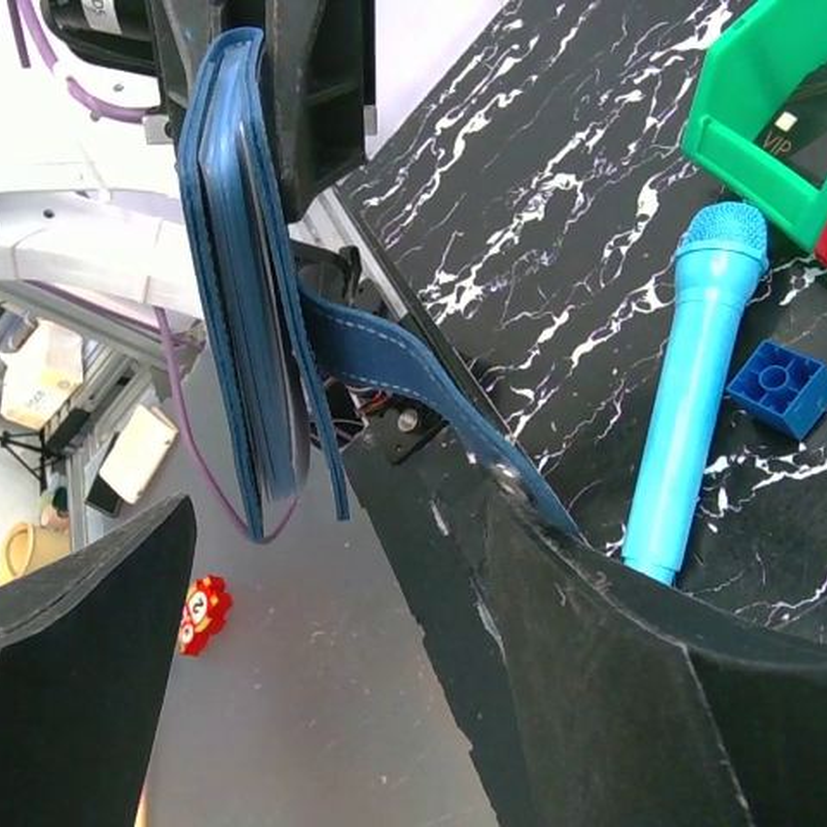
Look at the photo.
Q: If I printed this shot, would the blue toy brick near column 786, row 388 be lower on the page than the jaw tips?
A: No.
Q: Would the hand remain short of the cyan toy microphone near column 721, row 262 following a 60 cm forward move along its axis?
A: No
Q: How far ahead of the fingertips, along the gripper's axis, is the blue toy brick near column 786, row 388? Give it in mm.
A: Looks like 148 mm.
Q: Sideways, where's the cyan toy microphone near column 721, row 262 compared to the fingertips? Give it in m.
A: For the cyan toy microphone near column 721, row 262: 0.212 m right.
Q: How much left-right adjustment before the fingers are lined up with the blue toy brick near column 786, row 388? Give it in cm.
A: Roughly 22.2 cm right for the blue toy brick near column 786, row 388.
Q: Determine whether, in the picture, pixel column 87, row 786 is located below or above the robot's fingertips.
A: In the picture, pixel column 87, row 786 is below the robot's fingertips.
